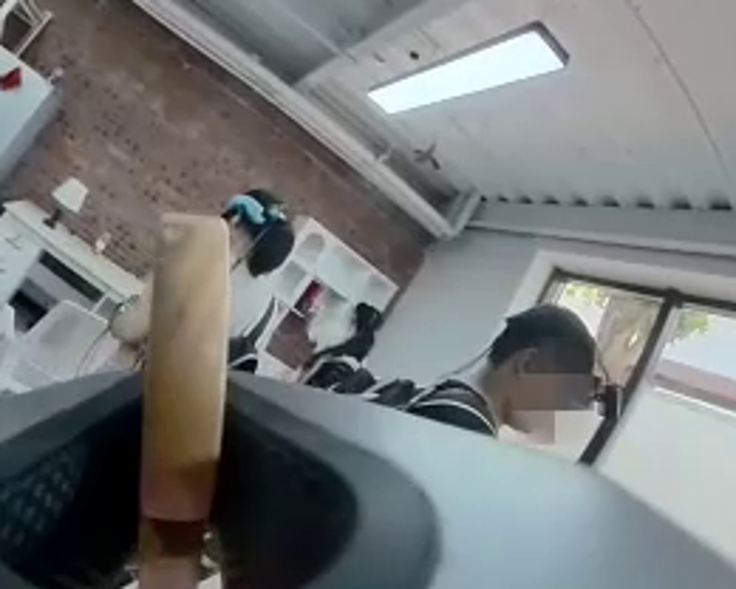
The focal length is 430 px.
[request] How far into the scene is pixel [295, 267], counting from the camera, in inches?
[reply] around 138.7 inches
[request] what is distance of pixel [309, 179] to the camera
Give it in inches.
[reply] around 146.3 inches
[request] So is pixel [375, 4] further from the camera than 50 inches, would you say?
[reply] yes
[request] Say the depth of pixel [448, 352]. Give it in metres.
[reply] around 3.668 metres
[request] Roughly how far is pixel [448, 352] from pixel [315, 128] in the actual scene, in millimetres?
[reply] around 2056 millimetres
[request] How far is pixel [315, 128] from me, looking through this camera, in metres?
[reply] around 3.380 metres
